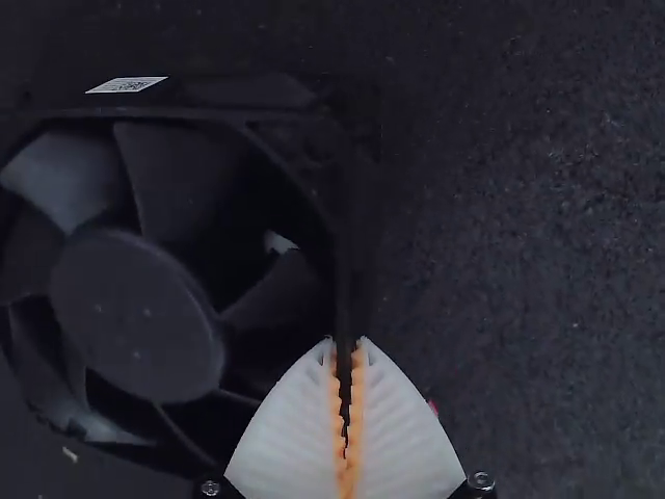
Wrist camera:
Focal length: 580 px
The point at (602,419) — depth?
15.4 cm
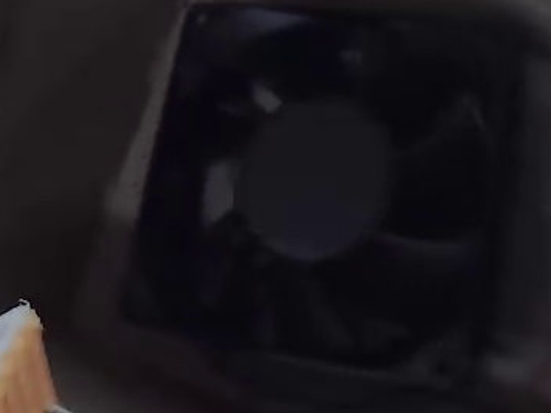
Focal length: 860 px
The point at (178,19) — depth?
27.9 cm
